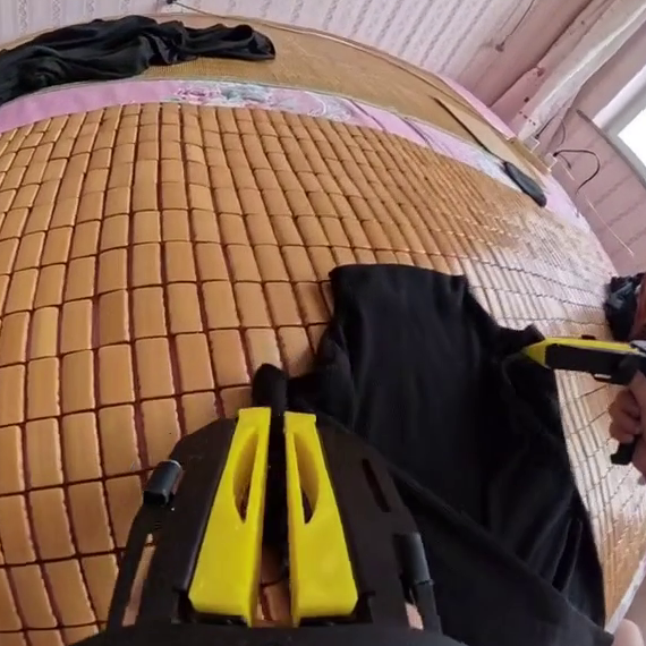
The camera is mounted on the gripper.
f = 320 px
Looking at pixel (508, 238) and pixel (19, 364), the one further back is pixel (508, 238).
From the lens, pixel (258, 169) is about 0.33m away.
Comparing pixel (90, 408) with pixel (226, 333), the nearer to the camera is pixel (90, 408).
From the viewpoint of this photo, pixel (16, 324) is 0.16m away.
